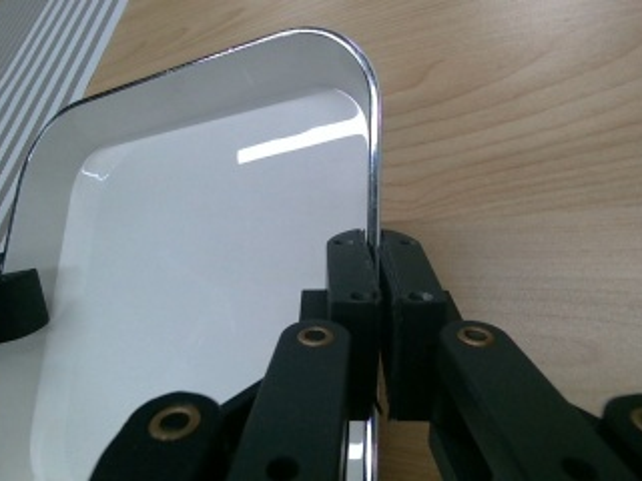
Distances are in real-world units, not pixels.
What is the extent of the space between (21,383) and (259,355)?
0.106 m

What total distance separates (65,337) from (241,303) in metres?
0.085

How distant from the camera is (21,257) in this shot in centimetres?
17.3

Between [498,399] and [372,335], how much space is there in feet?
0.082

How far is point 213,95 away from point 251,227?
5.5cm

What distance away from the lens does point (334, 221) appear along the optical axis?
0.133 meters

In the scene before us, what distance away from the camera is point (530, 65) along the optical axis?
0.579 feet

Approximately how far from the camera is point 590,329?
0.412 feet

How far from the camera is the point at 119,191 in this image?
185 millimetres

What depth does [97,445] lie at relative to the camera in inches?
6.08

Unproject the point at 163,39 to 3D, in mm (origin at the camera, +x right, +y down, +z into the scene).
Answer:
(-117, -151, 327)

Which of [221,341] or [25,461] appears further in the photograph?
[25,461]

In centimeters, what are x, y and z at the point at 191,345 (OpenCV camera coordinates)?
(-4.3, 3.5, 14.8)

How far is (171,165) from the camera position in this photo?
0.587 feet

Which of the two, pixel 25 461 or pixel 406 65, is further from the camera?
pixel 406 65

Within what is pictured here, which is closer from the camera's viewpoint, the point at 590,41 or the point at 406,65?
the point at 590,41

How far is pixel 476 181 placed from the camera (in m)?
0.164
